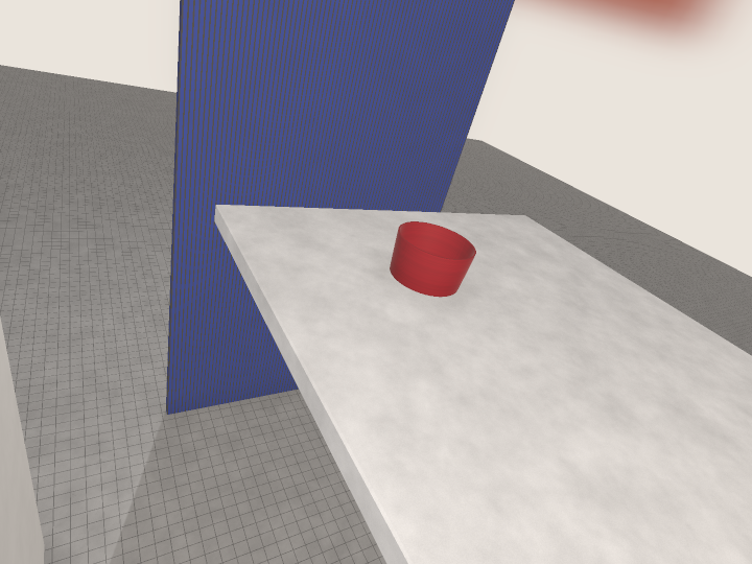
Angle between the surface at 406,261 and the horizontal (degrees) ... 86
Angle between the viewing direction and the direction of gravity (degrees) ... 61
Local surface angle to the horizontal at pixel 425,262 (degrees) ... 86
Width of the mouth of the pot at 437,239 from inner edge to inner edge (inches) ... 4.2
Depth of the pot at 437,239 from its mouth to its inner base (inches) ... 2.2
